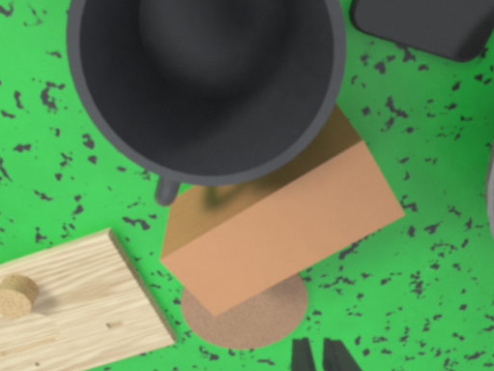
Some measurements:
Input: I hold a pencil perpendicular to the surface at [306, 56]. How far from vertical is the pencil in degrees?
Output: 86°
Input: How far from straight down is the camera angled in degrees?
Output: 28°
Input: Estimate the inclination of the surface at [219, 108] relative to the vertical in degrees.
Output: 10°
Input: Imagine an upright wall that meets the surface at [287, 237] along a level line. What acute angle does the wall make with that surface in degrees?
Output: 90°
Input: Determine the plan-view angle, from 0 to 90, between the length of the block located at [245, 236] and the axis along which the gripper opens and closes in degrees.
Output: 34°
